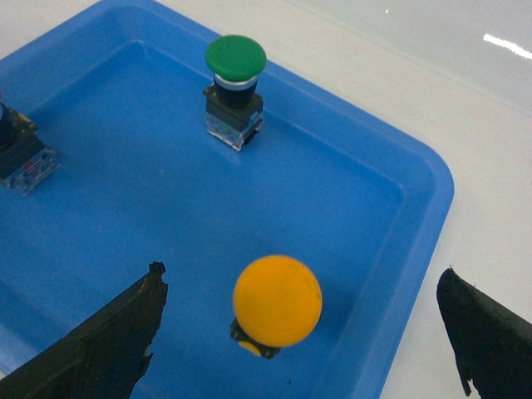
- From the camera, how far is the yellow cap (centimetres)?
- 13.7 cm
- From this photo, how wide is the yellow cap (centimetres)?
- 3.7 cm
